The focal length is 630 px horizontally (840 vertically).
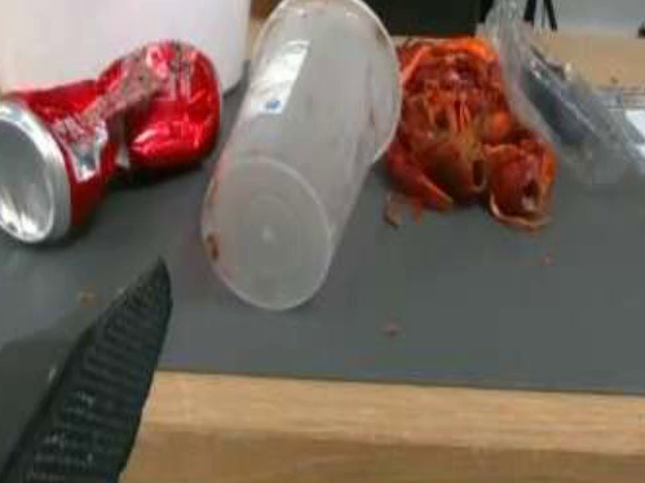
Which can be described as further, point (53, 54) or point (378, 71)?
point (53, 54)

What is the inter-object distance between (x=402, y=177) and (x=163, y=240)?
5.58 inches

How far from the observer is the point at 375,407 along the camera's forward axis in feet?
0.785

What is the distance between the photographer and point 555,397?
24.5 cm

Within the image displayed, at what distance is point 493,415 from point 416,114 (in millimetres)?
219

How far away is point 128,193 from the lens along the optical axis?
376 mm

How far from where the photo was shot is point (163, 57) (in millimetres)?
370

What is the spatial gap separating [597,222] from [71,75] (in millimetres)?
358

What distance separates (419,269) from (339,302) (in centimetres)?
4.9

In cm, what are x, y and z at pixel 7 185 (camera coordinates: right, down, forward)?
(-15.1, -2.1, 31.4)

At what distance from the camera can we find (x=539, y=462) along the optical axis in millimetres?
226

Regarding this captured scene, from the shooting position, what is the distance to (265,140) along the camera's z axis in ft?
0.879

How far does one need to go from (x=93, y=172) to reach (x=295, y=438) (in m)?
0.154

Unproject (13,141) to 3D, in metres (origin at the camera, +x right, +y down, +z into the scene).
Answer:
(-0.143, -0.035, 0.303)

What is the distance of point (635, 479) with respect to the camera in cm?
22.6

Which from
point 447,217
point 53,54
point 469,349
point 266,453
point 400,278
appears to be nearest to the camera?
point 266,453

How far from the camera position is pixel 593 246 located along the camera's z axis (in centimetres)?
34.2

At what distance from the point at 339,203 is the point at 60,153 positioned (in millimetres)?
132

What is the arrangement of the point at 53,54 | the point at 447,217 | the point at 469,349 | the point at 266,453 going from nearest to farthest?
the point at 266,453
the point at 469,349
the point at 447,217
the point at 53,54

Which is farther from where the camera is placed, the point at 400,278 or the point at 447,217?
the point at 447,217

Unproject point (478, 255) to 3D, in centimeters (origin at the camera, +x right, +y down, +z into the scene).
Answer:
(8.4, 0.5, 33.0)

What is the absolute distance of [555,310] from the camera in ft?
0.953
